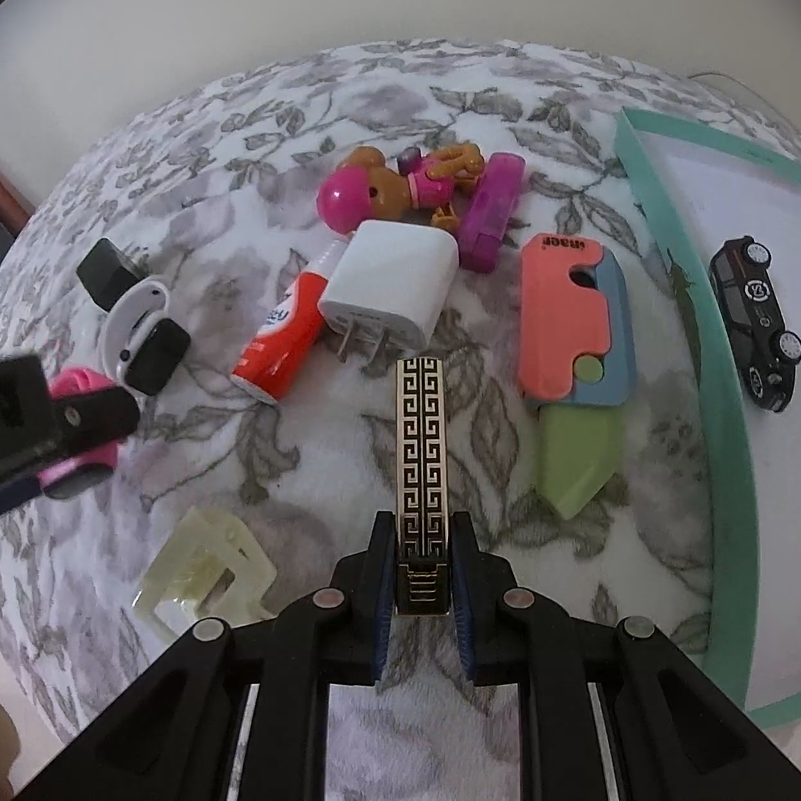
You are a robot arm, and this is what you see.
How wide does the hand have to open to take the gold patterned bar? Report lengths in metres. 0.014 metres or so.
Between the gold patterned bar and the white charger block seen at (x=391, y=281), which is further from where the shot was taken? I think the white charger block.
Not the pixel distance, the real one: how far is the gold patterned bar seen at (x=423, y=527) from the white charger block seen at (x=391, y=281)? Report lengths in metres. My estimate is 0.082 metres.
Measure longest side of the gold patterned bar. Report lengths in metres. Roughly 0.079 metres.
